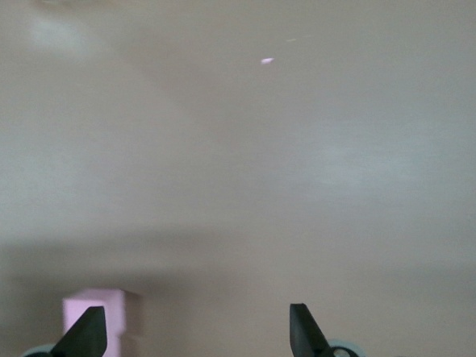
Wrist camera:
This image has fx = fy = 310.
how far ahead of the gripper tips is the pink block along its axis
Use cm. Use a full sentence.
Along the gripper's pointing direction, the pink block lies ahead of the fingertips by 27.0 centimetres.

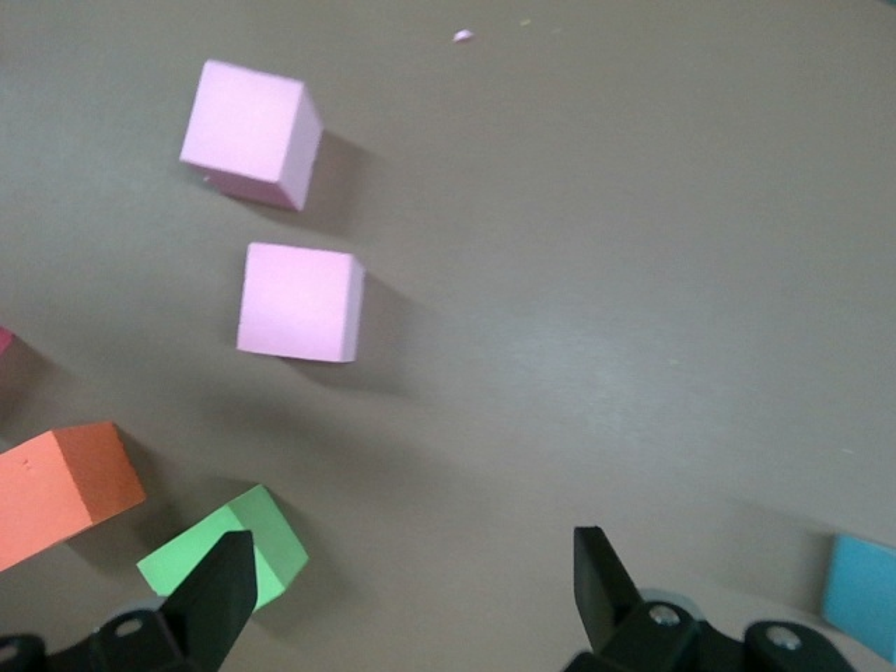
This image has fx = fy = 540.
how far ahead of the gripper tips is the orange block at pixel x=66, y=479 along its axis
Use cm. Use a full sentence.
Along the gripper's pointing direction, the orange block at pixel x=66, y=479 lies ahead of the fingertips by 13.8 centimetres.

